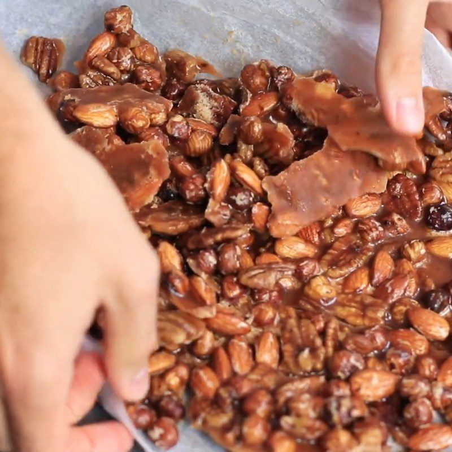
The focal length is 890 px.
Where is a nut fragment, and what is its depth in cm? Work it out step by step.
Position in the image: (43, 56)
Endpoints: (33, 36), (52, 75)
Span in the image = √((52 - 33)² + (75 - 36)²) = 43 px
Actual span ≈ 2.4 cm
Distance = focal length · actual span / span in the image = 890 · 2.4 / 43 = 49.7 cm
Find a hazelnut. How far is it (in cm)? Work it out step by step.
Position in the image: (142, 416)
Endpoints: (128, 406), (153, 424)
Span in the image = √((153 - 128)² + (424 - 406)²) = 31 px
Actual span ≈ 1.3 cm
Distance = focal length · actual span / span in the image = 890 · 1.3 / 31 = 37.3 cm
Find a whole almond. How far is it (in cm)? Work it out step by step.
Position in the image: (373, 384)
Endpoints: (350, 385), (396, 383)
Span in the image = √((396 - 350)² + (385 - 383)²) = 46 px
Actual span ≈ 2.0 cm
Distance = focal length · actual span / span in the image = 890 · 2.0 / 46 = 38.7 cm
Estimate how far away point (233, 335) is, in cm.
40.6
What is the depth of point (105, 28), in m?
0.51
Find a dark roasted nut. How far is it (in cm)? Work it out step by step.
Position in the image: (403, 197)
Endpoints: (392, 178), (415, 219)
Span in the image = √((415 - 392)² + (219 - 178)²) = 47 px
Actual span ≈ 2.4 cm
Distance = focal length · actual span / span in the image = 890 · 2.4 / 47 = 45.4 cm
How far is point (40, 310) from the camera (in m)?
0.31
